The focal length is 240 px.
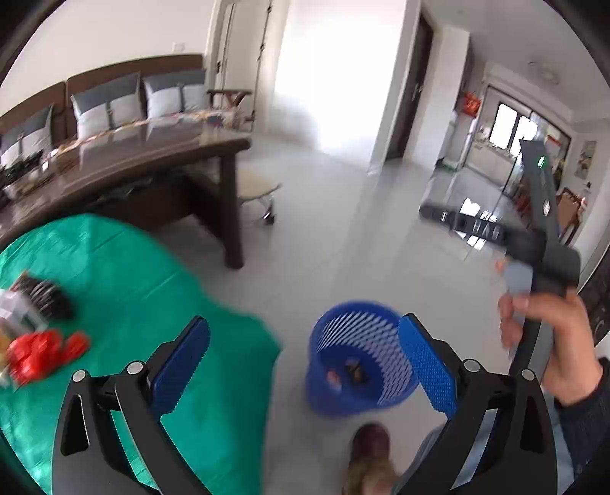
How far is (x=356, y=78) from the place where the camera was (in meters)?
1.641

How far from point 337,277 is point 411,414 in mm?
585

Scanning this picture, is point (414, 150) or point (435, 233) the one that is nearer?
point (435, 233)

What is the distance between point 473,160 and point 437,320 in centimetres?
480.4

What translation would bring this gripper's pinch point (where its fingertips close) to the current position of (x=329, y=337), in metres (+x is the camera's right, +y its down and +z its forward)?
(0.060, 0.172, 0.421)

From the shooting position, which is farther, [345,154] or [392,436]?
[345,154]

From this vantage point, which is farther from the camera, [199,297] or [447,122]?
[447,122]

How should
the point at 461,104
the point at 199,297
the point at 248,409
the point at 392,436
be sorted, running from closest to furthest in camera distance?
the point at 248,409
the point at 199,297
the point at 392,436
the point at 461,104

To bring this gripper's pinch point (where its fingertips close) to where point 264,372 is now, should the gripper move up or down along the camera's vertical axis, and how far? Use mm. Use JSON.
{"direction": "down", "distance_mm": 91}

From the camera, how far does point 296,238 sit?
1.058 m

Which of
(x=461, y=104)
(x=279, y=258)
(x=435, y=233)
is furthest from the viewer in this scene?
(x=461, y=104)

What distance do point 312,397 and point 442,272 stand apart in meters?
0.952

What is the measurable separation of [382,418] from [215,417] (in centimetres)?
58.7

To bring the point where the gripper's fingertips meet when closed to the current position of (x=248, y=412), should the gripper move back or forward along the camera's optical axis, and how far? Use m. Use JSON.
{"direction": "forward", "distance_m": 0.026}

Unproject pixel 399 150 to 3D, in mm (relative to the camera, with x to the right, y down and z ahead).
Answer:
(1231, -1368, 2654)

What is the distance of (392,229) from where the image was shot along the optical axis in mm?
1278

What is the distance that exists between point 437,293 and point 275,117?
2.522 metres

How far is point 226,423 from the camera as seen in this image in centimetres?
12.9

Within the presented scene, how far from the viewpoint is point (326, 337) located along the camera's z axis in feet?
1.775

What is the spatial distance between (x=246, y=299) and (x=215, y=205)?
0.331 metres

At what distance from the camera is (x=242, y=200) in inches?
33.28

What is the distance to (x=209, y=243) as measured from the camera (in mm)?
928

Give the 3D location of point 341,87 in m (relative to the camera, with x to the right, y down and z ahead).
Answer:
(0.344, -1.591, 1.775)

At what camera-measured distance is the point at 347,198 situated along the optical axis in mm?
1479

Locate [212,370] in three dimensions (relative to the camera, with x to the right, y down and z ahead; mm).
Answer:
(-74, 93, 160)

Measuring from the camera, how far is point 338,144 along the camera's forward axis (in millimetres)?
2108

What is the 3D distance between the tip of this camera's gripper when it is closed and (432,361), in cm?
7.6
